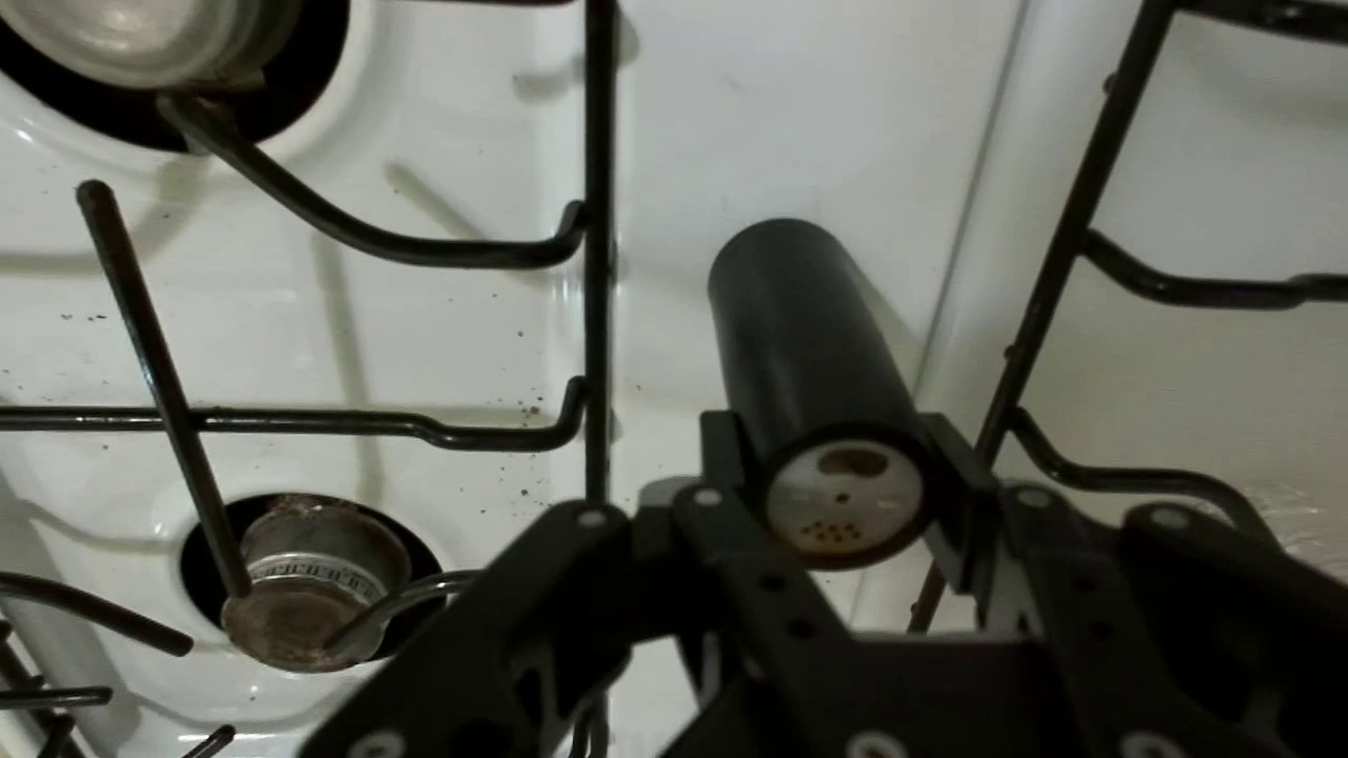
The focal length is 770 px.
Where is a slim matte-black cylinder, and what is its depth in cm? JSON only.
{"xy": [816, 391], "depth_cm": 15.3}
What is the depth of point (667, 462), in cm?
26.5
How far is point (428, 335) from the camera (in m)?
0.25
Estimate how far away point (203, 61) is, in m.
0.19
